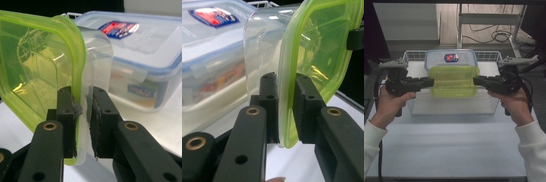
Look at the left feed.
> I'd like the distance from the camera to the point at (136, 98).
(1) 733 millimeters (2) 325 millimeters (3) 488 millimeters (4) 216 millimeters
(4)
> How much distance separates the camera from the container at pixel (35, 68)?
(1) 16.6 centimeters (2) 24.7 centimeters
(1)
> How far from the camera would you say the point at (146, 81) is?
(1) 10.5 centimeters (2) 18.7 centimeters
(2)
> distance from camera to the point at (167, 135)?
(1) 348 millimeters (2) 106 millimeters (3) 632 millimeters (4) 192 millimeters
(4)
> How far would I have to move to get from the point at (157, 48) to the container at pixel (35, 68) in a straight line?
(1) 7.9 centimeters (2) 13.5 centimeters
(2)
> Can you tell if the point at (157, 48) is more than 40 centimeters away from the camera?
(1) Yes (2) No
(2)
